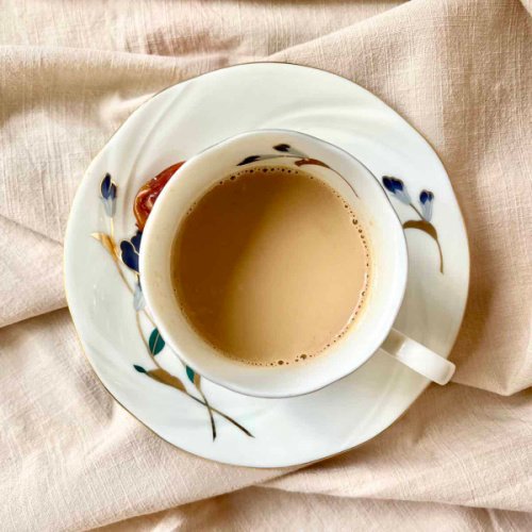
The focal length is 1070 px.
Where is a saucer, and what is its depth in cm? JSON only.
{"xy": [135, 328], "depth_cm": 38.1}
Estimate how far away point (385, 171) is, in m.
0.381
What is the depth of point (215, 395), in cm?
38.4
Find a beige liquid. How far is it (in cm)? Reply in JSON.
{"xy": [269, 265], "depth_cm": 39.4}
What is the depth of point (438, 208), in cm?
37.9
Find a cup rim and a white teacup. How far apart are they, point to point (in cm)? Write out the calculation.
Cup rim: pixel (169, 336), depth ≈ 35.3 cm
White teacup: pixel (381, 268), depth ≈ 37.7 cm
Difference across the image ≈ 7.6 cm
Depth difference = 37.7 − 35.3 = 2.4 cm
Total distance = √(difference across the image² + depth difference²) = √(7.6² + 2.4²) = 8.0 cm
